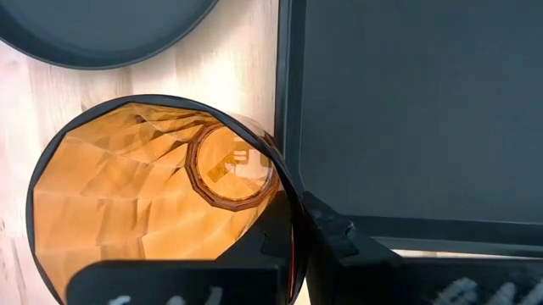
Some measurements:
Compute the depth difference, the spot at <429, 64> minus the spot at <397, 271>. Reply in plain English. Answer: 19.2 cm.
Tell me the distance from the viewpoint to the spot at <184, 275>. Reply in plain English. Answer: The camera is 3.5 cm from the spot at <184, 275>.
What's the depth to the spot at <490, 75>? Reply in plain English. Answer: Its depth is about 22.7 cm.
How far from the spot at <282, 24> is the spot at <397, 271>? Reply in plain English. Answer: Best guess: 22.5 cm.
I'm wondering how far the spot at <386, 183> is from the spot at <429, 64>. Reply in plain English. Answer: 10.7 cm or so.
What's the camera's distance to the spot at <237, 84>? Reply in plain English. Answer: It's 24.2 cm away.
How far back from the lens is the spot at <386, 183>? Reply in plain English. Answer: Roughly 24.5 cm.
Not the pixel distance, the real one: how far is the spot at <184, 275> from the spot at <490, 75>? Reply in plain English. Answer: Somewhere around 28.6 cm.
